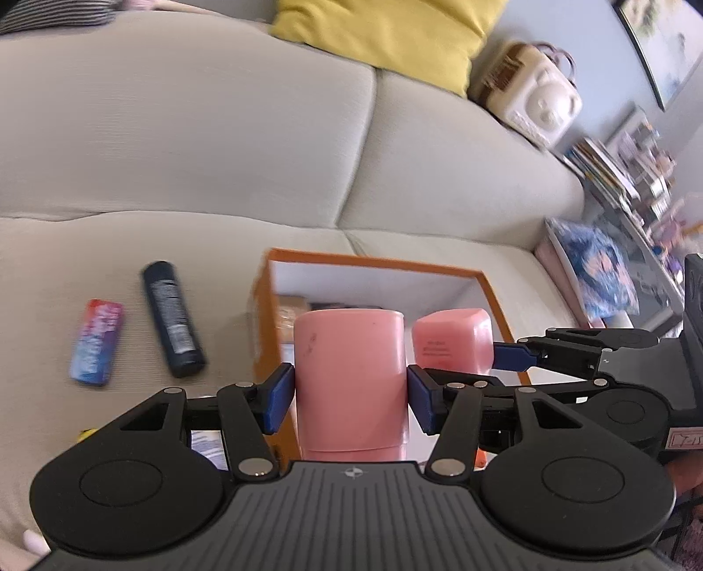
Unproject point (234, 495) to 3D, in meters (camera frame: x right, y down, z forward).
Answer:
(-0.023, 0.039, 0.051)

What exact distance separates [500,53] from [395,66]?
1.012ft

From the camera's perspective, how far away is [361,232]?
0.509m

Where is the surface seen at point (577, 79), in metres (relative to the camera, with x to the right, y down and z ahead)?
(0.617, -0.596, 0.603)

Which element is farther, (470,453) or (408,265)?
(408,265)

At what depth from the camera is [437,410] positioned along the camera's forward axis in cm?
9.5

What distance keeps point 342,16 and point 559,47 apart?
0.589 meters

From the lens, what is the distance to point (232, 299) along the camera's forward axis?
1.077 ft

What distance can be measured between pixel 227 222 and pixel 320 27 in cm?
29.6

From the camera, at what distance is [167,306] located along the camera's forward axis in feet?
0.842

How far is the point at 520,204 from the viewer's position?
0.662 metres

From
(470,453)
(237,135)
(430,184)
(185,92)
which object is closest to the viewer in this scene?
(470,453)

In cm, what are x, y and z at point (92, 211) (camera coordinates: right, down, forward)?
(-34.5, -10.5, 31.2)

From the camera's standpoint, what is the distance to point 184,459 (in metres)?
0.056

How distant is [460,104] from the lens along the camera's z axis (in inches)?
19.42

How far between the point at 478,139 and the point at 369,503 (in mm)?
618

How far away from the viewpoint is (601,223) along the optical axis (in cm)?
89.7

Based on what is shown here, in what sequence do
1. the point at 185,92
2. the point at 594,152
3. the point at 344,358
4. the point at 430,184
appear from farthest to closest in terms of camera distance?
the point at 594,152, the point at 430,184, the point at 185,92, the point at 344,358

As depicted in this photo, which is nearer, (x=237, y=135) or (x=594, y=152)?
(x=237, y=135)

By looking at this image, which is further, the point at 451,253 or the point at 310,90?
the point at 451,253

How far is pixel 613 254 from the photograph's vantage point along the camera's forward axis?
645 millimetres

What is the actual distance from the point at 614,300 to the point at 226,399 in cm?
81.8

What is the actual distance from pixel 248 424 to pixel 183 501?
0.031 m
